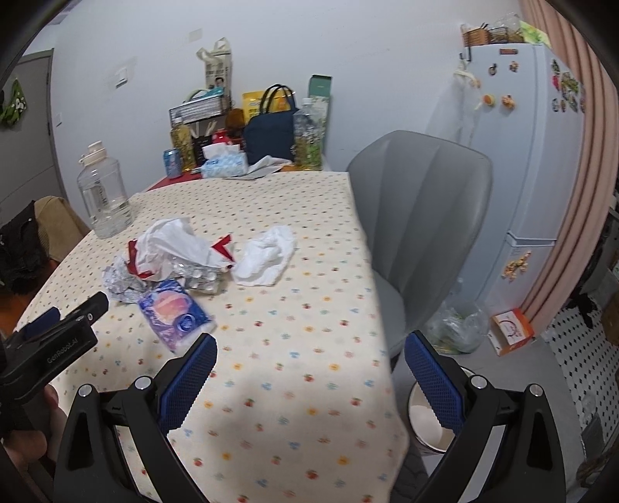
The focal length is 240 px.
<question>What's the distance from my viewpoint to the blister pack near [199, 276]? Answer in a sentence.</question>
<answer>The depth of the blister pack near [199, 276] is 25.0cm.</answer>
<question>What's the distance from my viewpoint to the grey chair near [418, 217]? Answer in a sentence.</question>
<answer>The depth of the grey chair near [418, 217] is 60.3cm.</answer>
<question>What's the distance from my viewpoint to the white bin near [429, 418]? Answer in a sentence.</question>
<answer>The depth of the white bin near [429, 418] is 57.6cm.</answer>
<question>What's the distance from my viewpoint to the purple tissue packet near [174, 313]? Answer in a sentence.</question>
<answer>The depth of the purple tissue packet near [174, 313] is 20.9cm.</answer>
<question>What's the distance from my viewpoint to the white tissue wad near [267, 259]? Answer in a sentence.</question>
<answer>The depth of the white tissue wad near [267, 259] is 30.0cm.</answer>
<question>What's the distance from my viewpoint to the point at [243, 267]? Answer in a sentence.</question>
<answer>The depth of the point at [243, 267] is 29.7cm.</answer>
